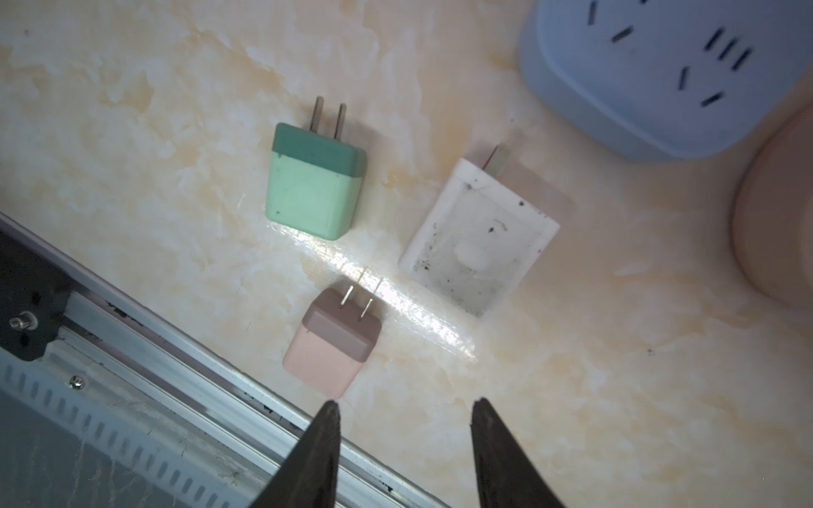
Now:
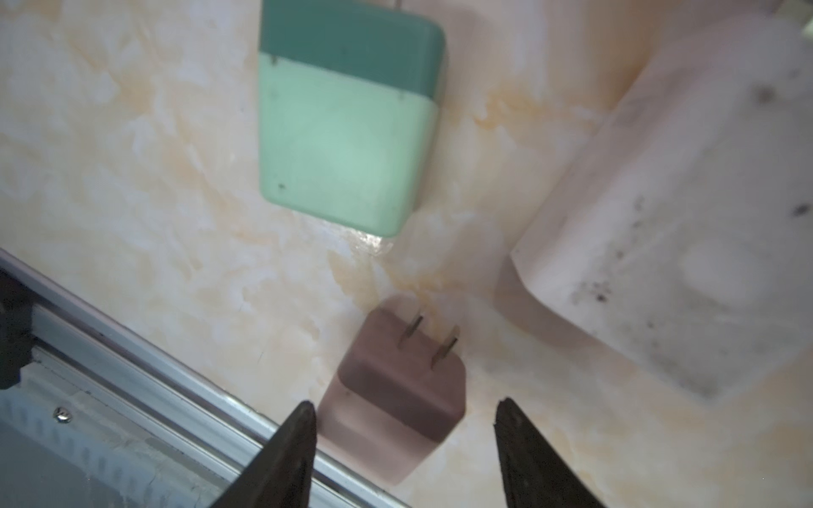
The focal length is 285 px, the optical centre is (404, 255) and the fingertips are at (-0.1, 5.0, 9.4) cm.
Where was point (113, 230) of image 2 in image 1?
[151, 236]
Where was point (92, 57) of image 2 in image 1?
[162, 132]
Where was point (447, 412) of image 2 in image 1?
[368, 346]
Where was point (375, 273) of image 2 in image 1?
[328, 266]
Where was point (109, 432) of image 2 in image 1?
[115, 396]
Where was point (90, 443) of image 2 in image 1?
[94, 409]
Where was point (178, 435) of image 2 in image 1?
[173, 398]
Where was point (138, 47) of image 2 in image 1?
[194, 130]
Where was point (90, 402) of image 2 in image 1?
[102, 371]
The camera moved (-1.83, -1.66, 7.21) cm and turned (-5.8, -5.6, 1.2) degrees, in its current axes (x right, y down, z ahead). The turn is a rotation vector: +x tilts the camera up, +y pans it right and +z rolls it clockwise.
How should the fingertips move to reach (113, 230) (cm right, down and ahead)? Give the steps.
Same point in image 1: (151, 236)
Lens distortion: small
Corrected for the turn = (151, 236) rotated by (5.8, 5.6, -1.2) degrees = (194, 214)
Shift in x = 194 − 113 = 81 px
Pixels from centre = 194 − 404 = -210 px
Depth = (focal length × move right − pixels from centre × move ahead) / shift = (285 × (-1.83) − (-210) × 7.21) / 81 = (-521.55 − (-1514.1)) / 81 = 992.55 / 81 = 12.3 cm
Right of the camera = (x − centre x) × depth / focal length = (113 − 404) × 12.3 / 285 = -12.6 cm
Down from the camera = (y − centre y) × depth / focal length = (230 − 255) × 12.3 / 285 = -1.1 cm
From the fingertips = (right, down, depth) − fingertips = (-12.6, -1.1, 12.3) − (-0.1, 5.0, 9.4) = (-12.5, -6.1, 2.9) cm
Between the fingers? no
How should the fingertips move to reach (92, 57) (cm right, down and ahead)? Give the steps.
Same point in image 1: (162, 132)
Lens distortion: small
Corrected for the turn = (162, 132) rotated by (5.8, 5.6, -1.2) degrees = (194, 112)
Shift in x = 194 − 92 = 102 px
Pixels from centre = 194 − 404 = -210 px
Depth = (focal length × move right − pixels from centre × move ahead) / shift = (285 × (-1.83) − (-210) × 7.21) / 102 = (-521.55 − (-1514.1)) / 102 = 992.55 / 102 = 9.7 cm
Right of the camera ≈ -10.6 cm
Down from the camera ≈ -6.3 cm
From the fingertips = (right, down, depth) − fingertips = (-10.6, -6.3, 9.7) − (-0.1, 5.0, 9.4) = (-10.5, -11.3, 0.3) cm
Between the fingers? no
